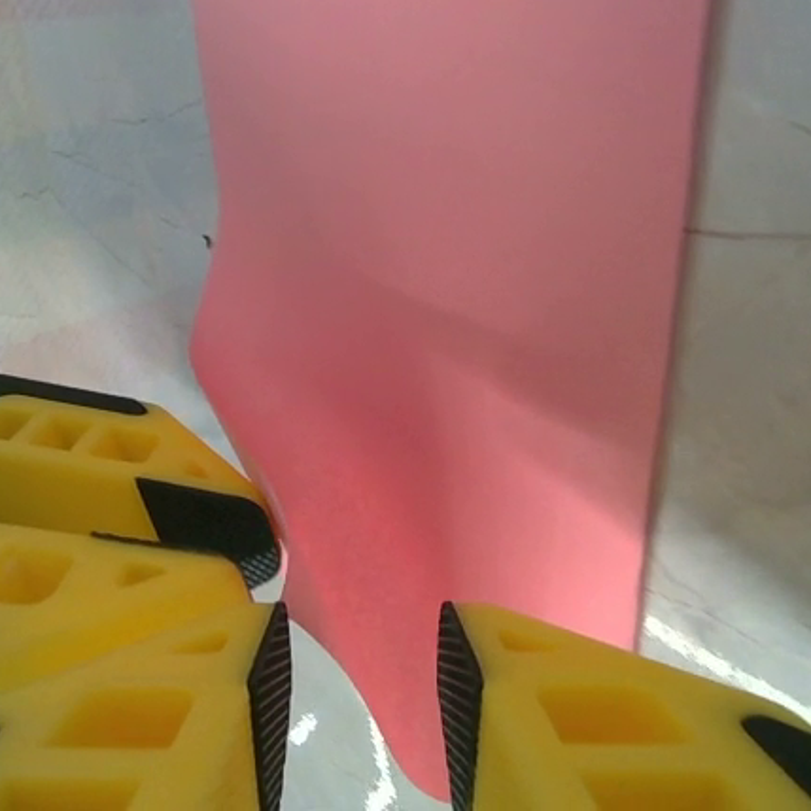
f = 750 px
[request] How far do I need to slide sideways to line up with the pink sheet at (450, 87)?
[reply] Right: 0.012 m
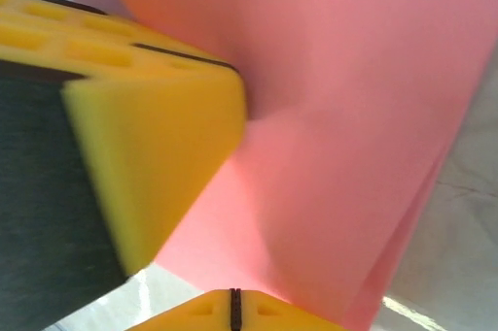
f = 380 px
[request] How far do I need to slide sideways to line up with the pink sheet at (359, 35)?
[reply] Right: 0.020 m
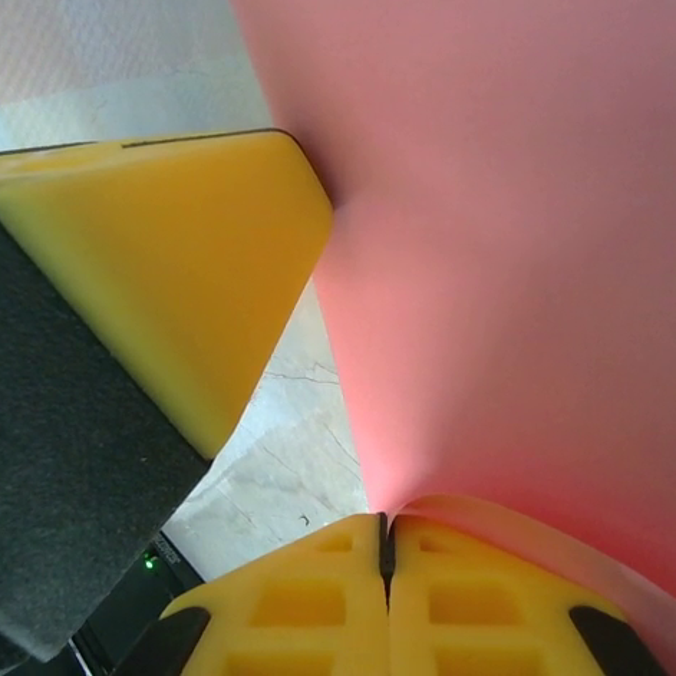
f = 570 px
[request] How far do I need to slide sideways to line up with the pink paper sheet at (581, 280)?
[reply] Right: 0.020 m
